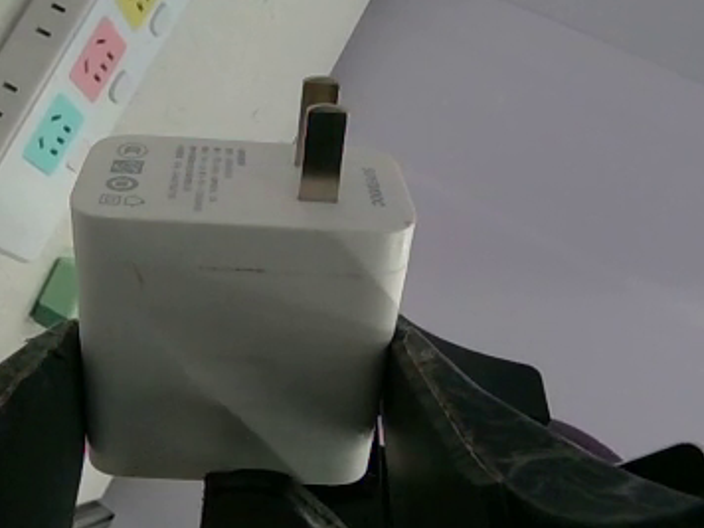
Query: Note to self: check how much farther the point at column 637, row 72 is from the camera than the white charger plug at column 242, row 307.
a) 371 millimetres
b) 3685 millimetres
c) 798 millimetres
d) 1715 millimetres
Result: c
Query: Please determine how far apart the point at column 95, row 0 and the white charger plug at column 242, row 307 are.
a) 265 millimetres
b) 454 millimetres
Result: a
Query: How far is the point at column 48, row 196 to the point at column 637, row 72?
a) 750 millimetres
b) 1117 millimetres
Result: a
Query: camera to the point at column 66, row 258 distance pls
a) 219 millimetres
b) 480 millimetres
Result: b
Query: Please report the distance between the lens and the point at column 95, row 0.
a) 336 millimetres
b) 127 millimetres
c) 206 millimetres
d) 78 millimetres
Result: a
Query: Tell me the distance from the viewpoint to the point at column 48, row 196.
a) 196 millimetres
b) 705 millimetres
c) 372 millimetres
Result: c
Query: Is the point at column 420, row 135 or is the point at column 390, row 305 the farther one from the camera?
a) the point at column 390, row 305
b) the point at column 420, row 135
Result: b
